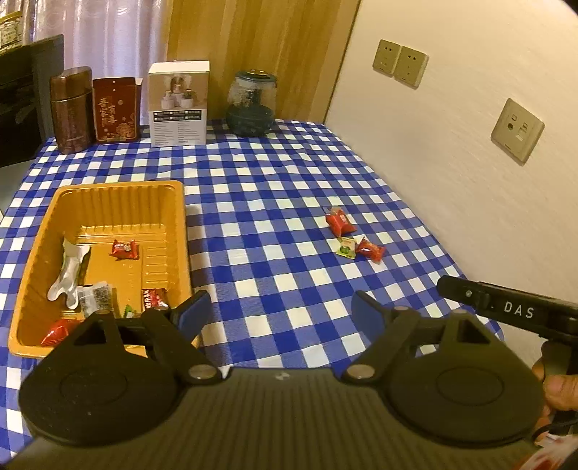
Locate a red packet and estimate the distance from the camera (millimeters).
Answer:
(339, 221), 450 millimeters

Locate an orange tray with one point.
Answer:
[119,197]

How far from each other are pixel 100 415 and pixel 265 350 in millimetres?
276

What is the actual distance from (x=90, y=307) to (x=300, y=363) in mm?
258

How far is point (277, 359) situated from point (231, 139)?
0.54 meters

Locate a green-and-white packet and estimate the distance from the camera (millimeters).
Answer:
(346, 248), 429 millimeters

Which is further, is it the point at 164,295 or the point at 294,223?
the point at 294,223

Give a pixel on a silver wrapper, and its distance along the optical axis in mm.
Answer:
(69, 271), 273 mm

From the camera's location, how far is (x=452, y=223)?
47.8cm

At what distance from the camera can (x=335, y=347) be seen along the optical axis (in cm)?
31.0

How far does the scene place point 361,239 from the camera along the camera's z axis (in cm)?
47.0

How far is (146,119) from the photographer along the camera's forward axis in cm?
60.7

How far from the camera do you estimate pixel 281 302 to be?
348mm

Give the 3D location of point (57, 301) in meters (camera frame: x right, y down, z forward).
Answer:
(-0.285, 0.093, 0.247)

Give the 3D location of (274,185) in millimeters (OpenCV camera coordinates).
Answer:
(-13, -88, 541)

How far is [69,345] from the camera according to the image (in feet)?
0.19

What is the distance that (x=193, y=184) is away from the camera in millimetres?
495

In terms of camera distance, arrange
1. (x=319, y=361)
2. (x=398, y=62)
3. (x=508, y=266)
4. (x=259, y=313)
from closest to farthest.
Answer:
(x=319, y=361), (x=259, y=313), (x=508, y=266), (x=398, y=62)

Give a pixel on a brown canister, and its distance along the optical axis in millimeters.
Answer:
(70,109), 428 millimeters

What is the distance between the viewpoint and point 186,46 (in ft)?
1.76

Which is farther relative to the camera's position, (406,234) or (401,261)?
(406,234)

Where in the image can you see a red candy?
(369, 248)

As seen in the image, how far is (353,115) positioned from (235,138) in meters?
0.35
